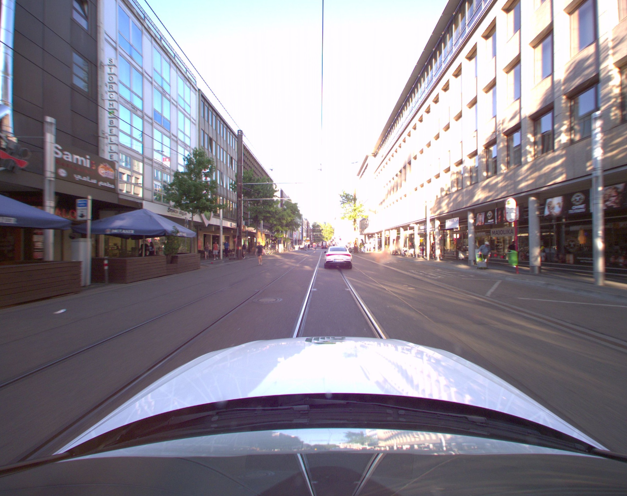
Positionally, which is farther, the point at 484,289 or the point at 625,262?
the point at 625,262

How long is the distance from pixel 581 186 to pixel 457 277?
6.25 metres

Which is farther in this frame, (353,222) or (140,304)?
(353,222)

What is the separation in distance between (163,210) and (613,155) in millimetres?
21561

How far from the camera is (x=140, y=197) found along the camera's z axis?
58.7ft

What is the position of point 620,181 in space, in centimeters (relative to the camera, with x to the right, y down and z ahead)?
(1221, -261, 928)

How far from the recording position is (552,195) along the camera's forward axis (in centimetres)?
1210

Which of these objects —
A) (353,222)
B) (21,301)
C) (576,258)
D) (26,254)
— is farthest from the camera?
(353,222)

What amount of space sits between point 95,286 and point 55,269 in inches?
73.9

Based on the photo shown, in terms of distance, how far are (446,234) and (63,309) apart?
96.2 ft

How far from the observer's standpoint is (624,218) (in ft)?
42.2

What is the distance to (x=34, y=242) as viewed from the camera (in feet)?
38.1

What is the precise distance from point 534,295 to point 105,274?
14774mm

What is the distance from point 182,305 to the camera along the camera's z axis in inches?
261

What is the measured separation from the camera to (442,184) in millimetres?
19944

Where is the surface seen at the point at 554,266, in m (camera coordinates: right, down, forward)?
(13.99, 1.06, 13.81)

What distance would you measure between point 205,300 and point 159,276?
6641mm

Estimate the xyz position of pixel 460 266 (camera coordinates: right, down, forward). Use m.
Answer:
(9.36, 1.13, 15.35)

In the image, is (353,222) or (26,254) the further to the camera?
(353,222)

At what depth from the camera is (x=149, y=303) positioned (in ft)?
22.3

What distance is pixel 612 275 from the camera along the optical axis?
1034 centimetres

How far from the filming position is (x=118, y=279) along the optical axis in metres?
10.2

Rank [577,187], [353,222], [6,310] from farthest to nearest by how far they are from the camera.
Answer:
[353,222] > [577,187] > [6,310]
